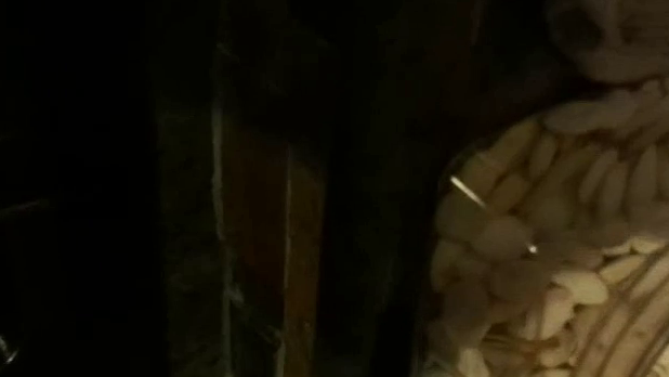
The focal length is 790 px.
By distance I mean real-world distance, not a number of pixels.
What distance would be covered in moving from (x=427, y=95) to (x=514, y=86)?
23mm

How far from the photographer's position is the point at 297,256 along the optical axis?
356 millimetres

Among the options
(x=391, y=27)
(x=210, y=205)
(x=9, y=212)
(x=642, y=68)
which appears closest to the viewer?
(x=391, y=27)

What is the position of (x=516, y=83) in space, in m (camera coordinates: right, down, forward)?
(0.042, -0.024, 0.184)

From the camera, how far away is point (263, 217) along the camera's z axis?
36.6cm

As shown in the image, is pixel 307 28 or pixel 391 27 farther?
pixel 307 28

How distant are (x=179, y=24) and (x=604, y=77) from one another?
190 mm

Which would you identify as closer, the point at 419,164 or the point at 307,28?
the point at 419,164

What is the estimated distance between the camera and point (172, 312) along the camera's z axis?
40.5 cm

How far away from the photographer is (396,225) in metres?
0.196

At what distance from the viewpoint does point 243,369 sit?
0.437m

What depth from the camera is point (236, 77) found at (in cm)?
34.5

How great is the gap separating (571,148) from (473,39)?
0.036m

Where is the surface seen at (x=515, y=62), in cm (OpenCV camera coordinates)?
(4.1, -2.9, 18.0)

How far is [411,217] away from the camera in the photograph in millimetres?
194

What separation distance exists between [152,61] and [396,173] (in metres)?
0.170

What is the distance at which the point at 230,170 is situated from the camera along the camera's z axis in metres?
0.372
